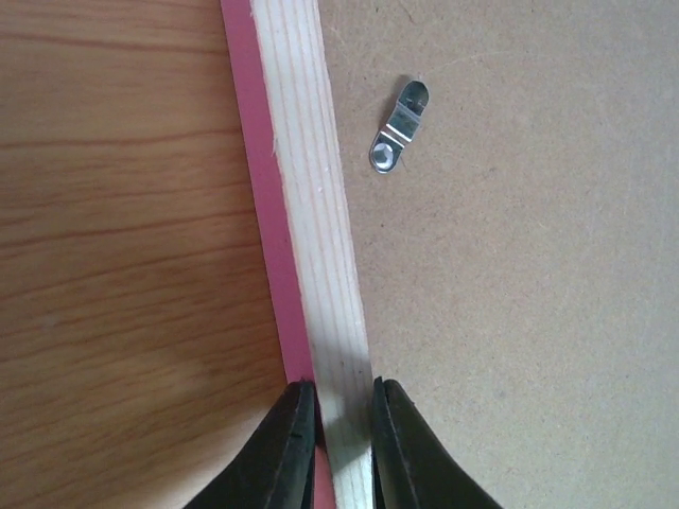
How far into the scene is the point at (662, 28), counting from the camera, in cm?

The depth is 16.5 centimeters.

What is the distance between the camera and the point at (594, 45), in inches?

Maybe 5.7 inches.

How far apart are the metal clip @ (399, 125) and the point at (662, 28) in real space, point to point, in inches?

Estimated: 5.6 inches.

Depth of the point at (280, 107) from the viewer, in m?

0.082 meters or so.

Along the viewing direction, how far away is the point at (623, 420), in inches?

About 6.3 inches.

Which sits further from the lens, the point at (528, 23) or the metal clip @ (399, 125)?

Probably the point at (528, 23).

